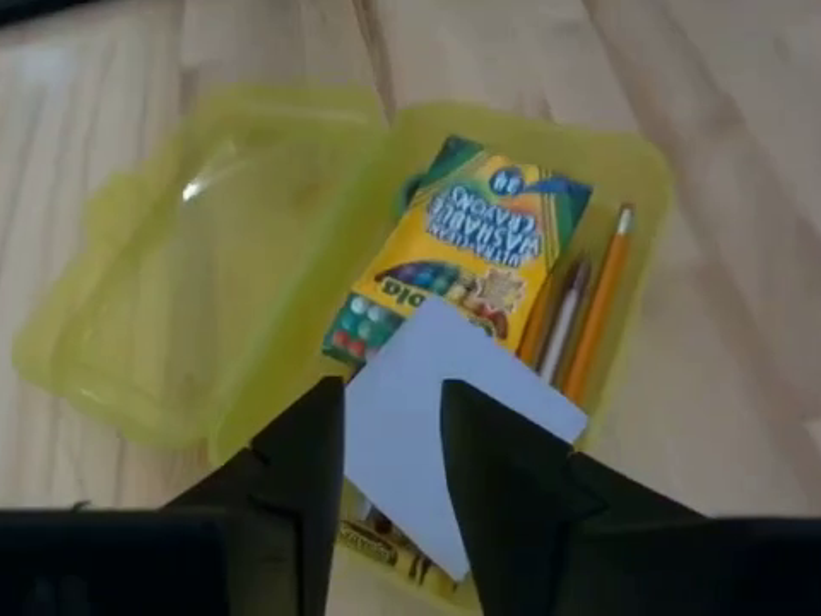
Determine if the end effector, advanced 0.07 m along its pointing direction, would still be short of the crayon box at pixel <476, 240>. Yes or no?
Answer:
Yes
